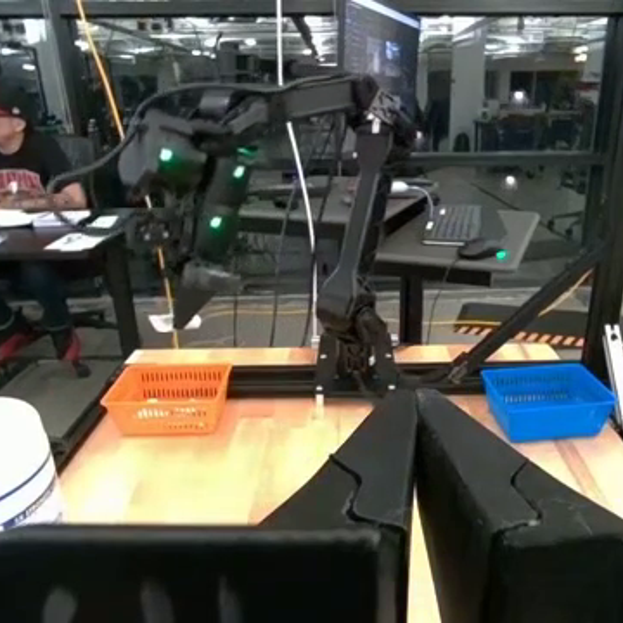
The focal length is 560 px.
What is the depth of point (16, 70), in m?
3.014
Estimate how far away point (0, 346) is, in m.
2.617
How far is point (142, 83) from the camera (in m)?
3.164
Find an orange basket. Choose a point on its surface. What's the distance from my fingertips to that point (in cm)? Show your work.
Where the fingertips would meet: at (415, 415), depth: about 11.0 cm
Orange basket: at (153, 386), depth: about 82.4 cm
Forward = object depth - fingertip depth = 82.4 - 11.0 = 71.4 cm
Right of the fingertips: about -31.9 cm
Down from the fingertips: about 8.3 cm
Total distance = sqrt(forward^2 + right^2 + down^2) = sqrt(71.4^2 + (-31.9)^2 + 8.3^2) = 78.6 cm
